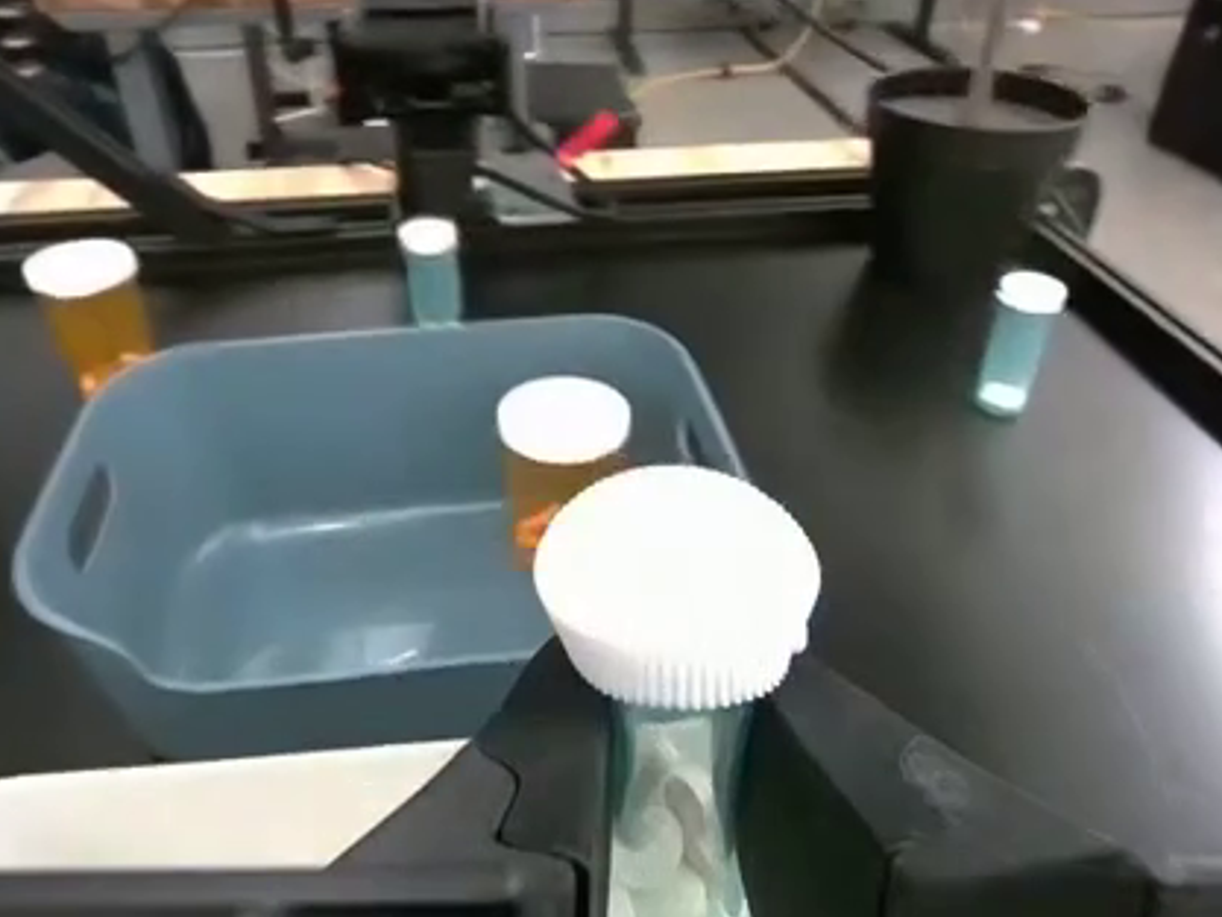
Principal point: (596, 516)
1. Estimate the offset from the camera to the small teal bottle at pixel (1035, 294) in centimetres, expressed along x right, y up, z backward.
(19.6, 9.1, -41.5)
